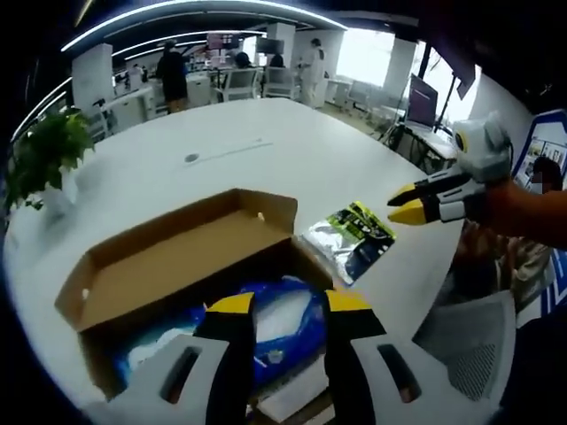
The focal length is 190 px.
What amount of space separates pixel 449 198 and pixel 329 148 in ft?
1.49

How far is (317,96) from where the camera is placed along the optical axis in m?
3.29

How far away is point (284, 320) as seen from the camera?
166 millimetres

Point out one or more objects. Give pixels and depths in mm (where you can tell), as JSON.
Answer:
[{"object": "open shoe box", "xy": [168, 275]}, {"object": "blue-and-white soft packet", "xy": [275, 323], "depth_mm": 163}]

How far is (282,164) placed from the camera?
45.8 centimetres

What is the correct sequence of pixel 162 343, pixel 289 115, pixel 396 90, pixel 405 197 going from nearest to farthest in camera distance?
pixel 162 343 → pixel 405 197 → pixel 289 115 → pixel 396 90

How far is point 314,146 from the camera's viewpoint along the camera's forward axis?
0.56m

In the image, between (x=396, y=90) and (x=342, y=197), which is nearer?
(x=342, y=197)

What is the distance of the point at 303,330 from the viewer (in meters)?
0.16

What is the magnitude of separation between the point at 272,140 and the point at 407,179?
0.45 metres

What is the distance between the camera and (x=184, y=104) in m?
2.08

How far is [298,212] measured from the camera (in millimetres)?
346

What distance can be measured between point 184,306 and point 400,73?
516.6 cm

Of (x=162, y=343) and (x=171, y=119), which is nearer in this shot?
(x=162, y=343)

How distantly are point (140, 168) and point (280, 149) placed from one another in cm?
41.8

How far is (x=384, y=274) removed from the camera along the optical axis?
0.27m

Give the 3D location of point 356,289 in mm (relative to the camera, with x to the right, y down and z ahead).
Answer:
(98, 117, 250)

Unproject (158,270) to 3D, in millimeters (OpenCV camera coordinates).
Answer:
(-154, 70, 170)
